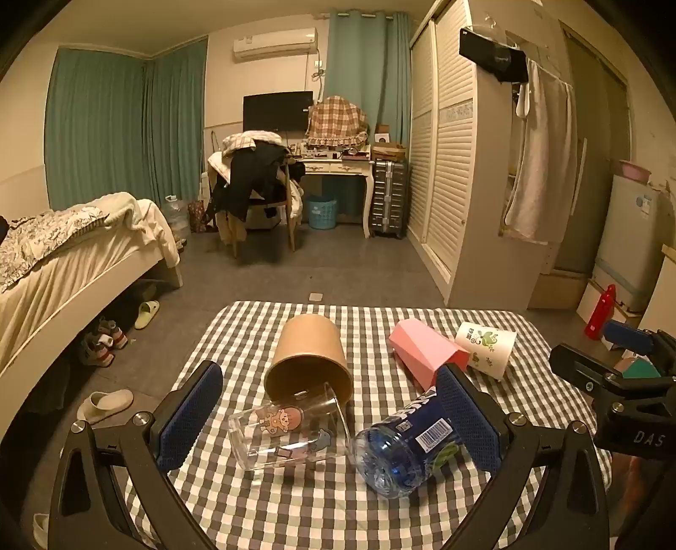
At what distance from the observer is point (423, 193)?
194.6cm

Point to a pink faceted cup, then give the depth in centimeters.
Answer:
(426, 351), 27.6 centimeters

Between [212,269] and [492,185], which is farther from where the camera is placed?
[212,269]

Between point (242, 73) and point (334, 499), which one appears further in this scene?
point (242, 73)

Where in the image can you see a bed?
(63, 262)

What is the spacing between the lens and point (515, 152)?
916mm

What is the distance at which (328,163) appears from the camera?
6.879 ft

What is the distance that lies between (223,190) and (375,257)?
4.035 ft

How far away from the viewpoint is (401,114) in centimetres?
213.6

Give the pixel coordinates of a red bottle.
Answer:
[600,313]

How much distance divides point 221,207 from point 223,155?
0.387m

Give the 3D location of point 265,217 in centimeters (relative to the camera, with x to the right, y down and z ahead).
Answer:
(-58.5, -66.9, 234.3)

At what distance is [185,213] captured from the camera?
2375 millimetres

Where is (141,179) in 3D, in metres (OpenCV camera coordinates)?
(-2.435, -1.432, 2.537)

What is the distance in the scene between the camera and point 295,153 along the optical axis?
2256mm

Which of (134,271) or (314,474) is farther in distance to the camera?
(134,271)

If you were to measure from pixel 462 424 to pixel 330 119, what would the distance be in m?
2.676

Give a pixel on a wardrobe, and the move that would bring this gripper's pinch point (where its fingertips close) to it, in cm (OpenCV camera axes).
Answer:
[456,169], offset (76.3, -74.4, 116.6)

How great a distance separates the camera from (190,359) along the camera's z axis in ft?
1.053

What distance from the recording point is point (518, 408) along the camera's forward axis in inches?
9.61

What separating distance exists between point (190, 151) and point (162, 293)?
2.108 m

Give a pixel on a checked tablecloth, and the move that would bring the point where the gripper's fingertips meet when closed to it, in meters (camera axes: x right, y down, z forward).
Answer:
(295, 507), offset (-0.027, 0.153, 0.033)

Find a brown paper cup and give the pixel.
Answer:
(310, 359)
